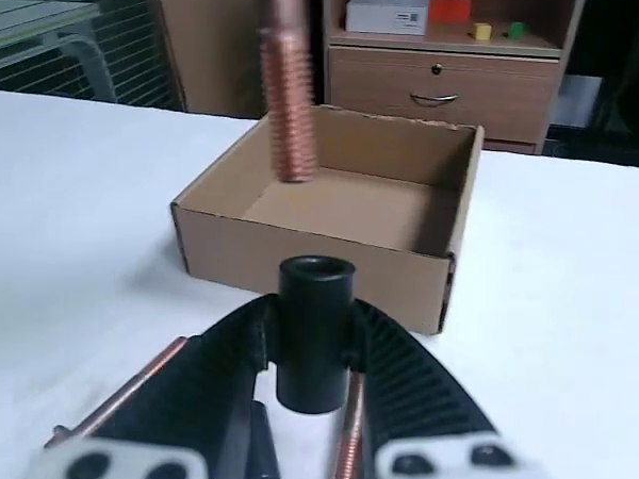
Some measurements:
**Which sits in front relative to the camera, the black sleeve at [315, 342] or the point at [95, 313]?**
black sleeve at [315, 342]

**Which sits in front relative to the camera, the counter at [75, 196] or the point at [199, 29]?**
counter at [75, 196]

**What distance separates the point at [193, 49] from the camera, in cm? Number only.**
113.9

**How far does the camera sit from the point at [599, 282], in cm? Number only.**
28.3

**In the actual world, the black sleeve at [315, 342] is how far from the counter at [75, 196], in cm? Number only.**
31.3

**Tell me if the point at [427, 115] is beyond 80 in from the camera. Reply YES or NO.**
NO

